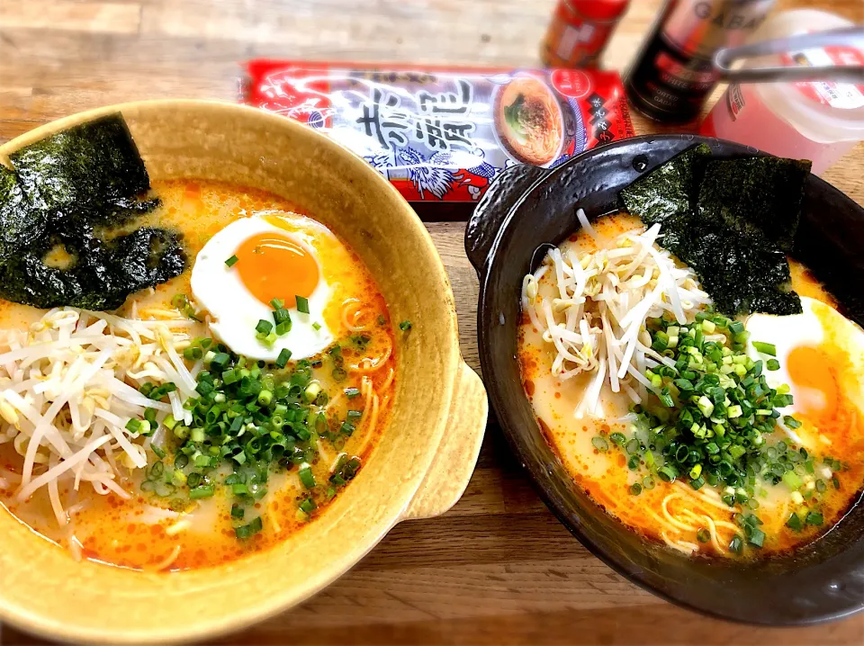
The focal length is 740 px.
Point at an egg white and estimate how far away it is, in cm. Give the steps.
Position in the image: (246, 306)
Opposite edges: (202, 248), (312, 354)
Size in pixels = √((312 − 202)² + (354 − 248)²) = 153 px
True size ≈ 5.9 cm
Distance = focal length × true size / size in pixels = 740 × 5.9 / 153 = 28.5 cm
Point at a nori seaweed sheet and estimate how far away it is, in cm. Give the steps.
Position in the image: (723, 230)
Opposite edges: (658, 167), (800, 304)
Size in pixels = √((800 − 658)² + (304 − 167)²) = 197 px
True size ≈ 9.0 cm
Distance = focal length × true size / size in pixels = 740 × 9.0 / 197 = 33.8 cm
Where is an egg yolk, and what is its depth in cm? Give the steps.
Position in the image: (276, 268)
Opposite edges: (237, 249), (315, 286)
Size in pixels = √((315 − 237)² + (286 − 249)²) = 86 px
True size ≈ 3.4 cm
Distance = focal length × true size / size in pixels = 740 × 3.4 / 86 = 29.3 cm
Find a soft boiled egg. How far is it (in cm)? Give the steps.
Position in the image: (269, 279)
Opposite edges: (222, 228), (323, 349)
Size in pixels = √((323 − 222)² + (349 − 228)²) = 158 px
True size ≈ 6.2 cm
Distance = focal length × true size / size in pixels = 740 × 6.2 / 158 = 29.0 cm
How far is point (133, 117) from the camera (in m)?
0.27
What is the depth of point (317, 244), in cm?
30.1
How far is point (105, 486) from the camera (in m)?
0.26
